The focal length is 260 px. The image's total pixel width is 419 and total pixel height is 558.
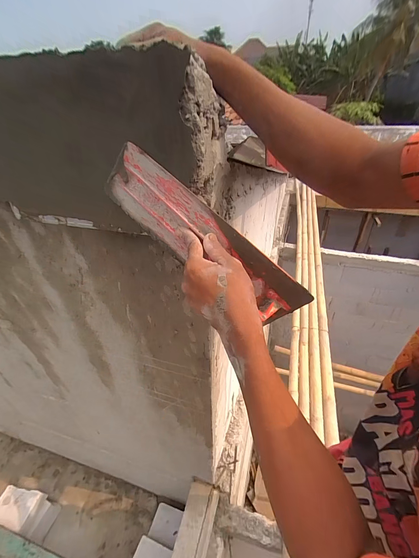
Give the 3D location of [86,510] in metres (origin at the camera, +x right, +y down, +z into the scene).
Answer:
(-0.720, 1.355, 1.523)

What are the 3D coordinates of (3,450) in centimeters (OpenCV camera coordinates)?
(-146.2, 121.5, 184.7)

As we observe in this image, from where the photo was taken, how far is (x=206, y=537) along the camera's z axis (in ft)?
3.22

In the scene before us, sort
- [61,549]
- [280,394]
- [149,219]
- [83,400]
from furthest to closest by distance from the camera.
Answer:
[61,549] → [83,400] → [149,219] → [280,394]

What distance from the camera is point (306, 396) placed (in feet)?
4.70

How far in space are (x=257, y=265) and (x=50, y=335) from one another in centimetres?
69.9

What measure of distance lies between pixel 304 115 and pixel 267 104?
4.8 cm

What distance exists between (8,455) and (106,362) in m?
1.84

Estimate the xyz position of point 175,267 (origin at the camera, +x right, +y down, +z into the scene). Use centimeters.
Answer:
(-5.8, -1.9, 44.4)

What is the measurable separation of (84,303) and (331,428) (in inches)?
53.08

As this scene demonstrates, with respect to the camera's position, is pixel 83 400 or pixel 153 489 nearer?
pixel 83 400

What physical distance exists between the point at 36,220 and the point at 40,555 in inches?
63.52

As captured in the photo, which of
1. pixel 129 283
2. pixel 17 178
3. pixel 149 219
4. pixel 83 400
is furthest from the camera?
pixel 83 400

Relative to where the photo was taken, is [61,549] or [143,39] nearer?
[143,39]

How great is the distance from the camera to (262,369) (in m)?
0.25

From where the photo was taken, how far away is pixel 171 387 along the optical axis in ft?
2.31

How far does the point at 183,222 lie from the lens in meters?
0.34

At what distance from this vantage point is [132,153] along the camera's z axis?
301 mm

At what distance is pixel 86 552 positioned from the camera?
1.40 m

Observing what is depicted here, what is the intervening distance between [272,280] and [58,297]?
527 mm

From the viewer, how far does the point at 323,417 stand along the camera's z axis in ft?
4.42

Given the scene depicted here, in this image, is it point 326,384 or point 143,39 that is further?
point 326,384

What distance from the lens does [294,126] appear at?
322 millimetres
